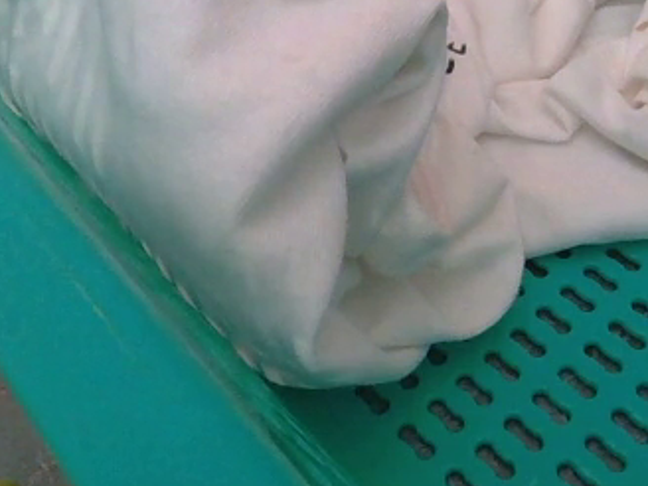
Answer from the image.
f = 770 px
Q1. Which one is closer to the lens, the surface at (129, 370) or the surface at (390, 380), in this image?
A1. That would be the surface at (129, 370).

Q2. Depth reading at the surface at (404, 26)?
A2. About 12.4 centimetres.

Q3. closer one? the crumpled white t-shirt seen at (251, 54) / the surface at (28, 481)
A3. Closer: the crumpled white t-shirt seen at (251, 54)

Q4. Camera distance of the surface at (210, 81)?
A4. Roughly 12.2 centimetres from the viewpoint.

